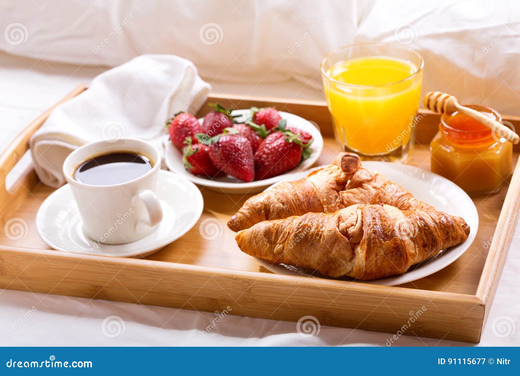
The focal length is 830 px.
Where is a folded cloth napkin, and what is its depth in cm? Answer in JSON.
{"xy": [118, 109], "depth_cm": 75.0}
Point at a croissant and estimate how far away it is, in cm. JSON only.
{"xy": [354, 239], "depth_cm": 53.6}
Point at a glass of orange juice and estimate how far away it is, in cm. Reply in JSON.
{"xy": [374, 98], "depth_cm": 64.9}
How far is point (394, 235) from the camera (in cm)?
53.3
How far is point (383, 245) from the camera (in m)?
0.529
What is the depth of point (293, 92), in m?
0.858
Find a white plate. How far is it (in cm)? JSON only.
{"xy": [422, 192], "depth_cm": 61.7}
